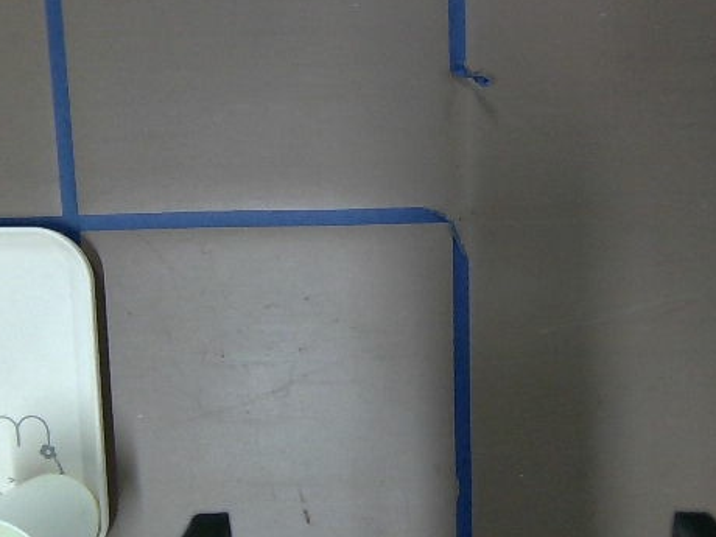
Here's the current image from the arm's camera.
From this vantage point, how far off is the spot at pixel (355, 274) (cm)? Reply in plain English.
The spot at pixel (355, 274) appears at a camera distance of 44.4 cm.
What's the camera depth reading for the spot at pixel (637, 355) (cm)? Reply in plain English.
From the viewpoint of this photo, the spot at pixel (637, 355) is 43.8 cm away.
Could you work out the distance between the spot at pixel (10, 229) and the spot at pixel (637, 355) (cm)? Reply in plain English.
The actual distance between the spot at pixel (10, 229) and the spot at pixel (637, 355) is close to 39.2 cm.
Is the spot at pixel (604, 266) less than 80 cm away from where the picture was taken? Yes or no?
Yes
